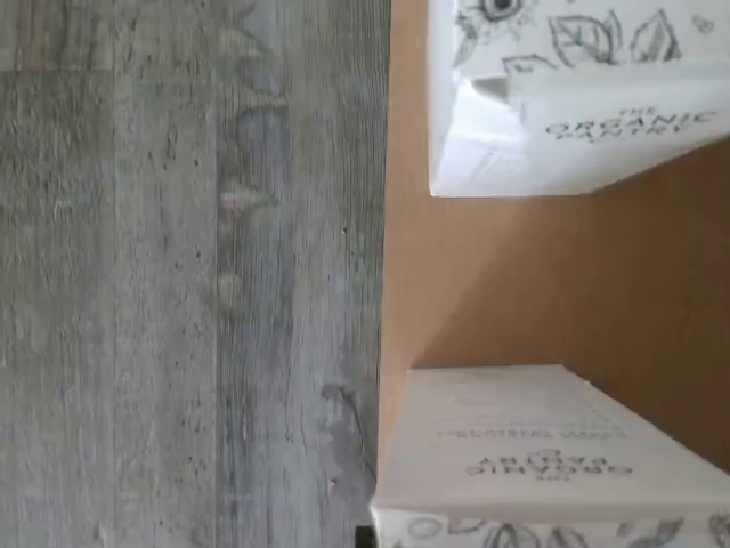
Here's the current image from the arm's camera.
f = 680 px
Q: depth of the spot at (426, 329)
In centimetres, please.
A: 29.6 cm.
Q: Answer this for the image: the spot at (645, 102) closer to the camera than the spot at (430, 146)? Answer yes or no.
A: Yes.
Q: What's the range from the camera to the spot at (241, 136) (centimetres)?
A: 36.6 cm.
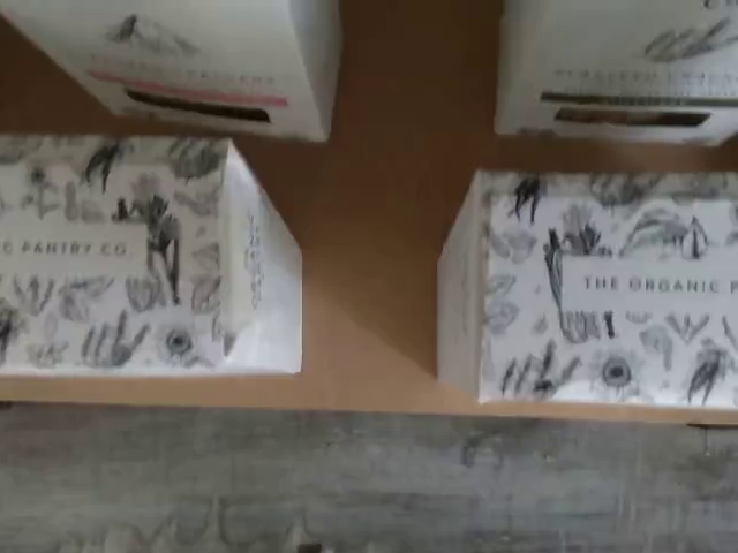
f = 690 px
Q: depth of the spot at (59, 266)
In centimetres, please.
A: 18.7 cm.
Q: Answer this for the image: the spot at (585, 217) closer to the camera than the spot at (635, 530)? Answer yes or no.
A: Yes.
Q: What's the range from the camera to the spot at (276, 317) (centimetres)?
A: 26.2 cm.
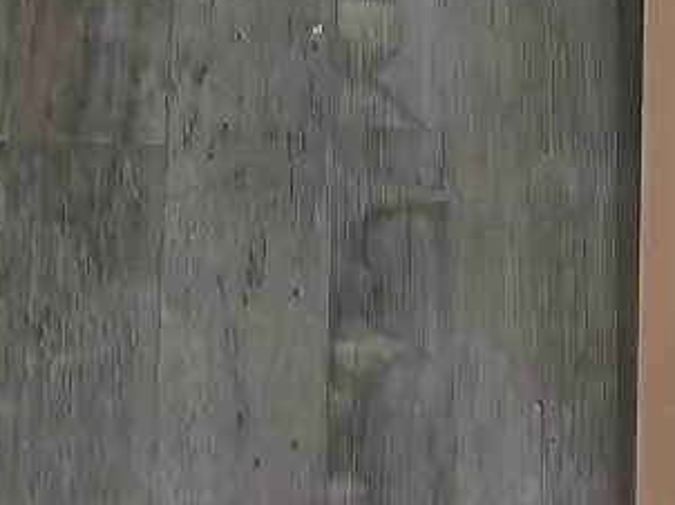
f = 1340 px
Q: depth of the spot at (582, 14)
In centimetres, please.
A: 44.6 cm.
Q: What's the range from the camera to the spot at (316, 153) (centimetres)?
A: 44.7 cm.
